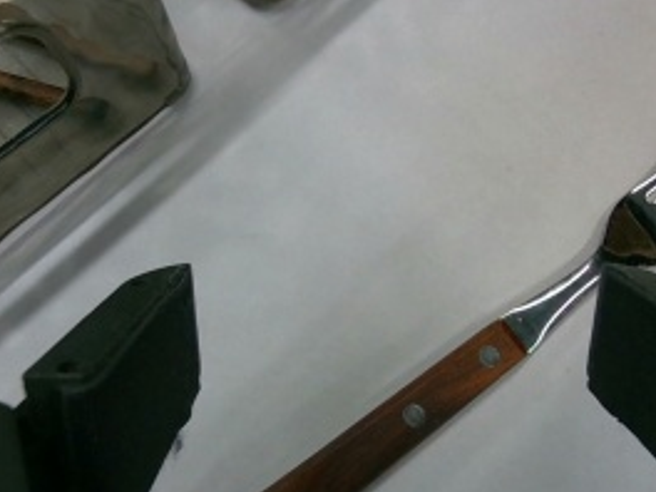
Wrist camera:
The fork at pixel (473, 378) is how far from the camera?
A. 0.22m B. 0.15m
B.
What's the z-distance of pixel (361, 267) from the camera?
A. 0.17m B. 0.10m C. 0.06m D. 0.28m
A.
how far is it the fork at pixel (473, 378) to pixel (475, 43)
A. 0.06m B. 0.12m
B.
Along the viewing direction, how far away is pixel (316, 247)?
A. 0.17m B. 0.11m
A.
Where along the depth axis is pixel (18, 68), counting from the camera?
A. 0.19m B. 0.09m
A.
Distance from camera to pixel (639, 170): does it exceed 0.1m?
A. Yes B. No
A.
